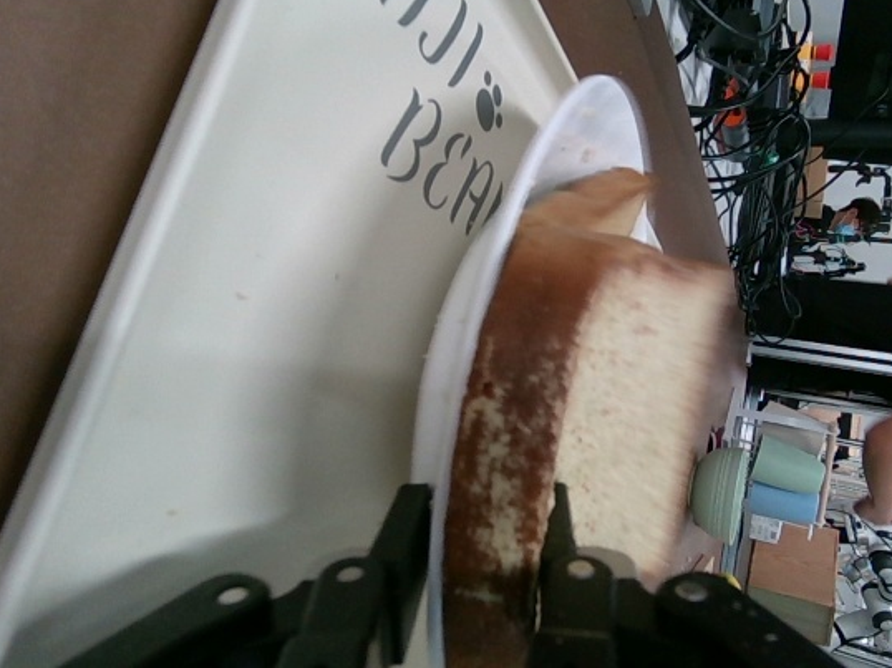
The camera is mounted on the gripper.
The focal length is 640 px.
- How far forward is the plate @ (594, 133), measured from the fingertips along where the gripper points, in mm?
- 59 mm
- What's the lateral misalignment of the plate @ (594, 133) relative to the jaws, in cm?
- right by 3.5 cm
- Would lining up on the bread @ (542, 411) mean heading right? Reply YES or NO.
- YES
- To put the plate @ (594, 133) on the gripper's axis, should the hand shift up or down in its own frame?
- up
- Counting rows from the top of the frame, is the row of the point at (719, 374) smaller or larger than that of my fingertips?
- smaller
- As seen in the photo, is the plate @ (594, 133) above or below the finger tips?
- above
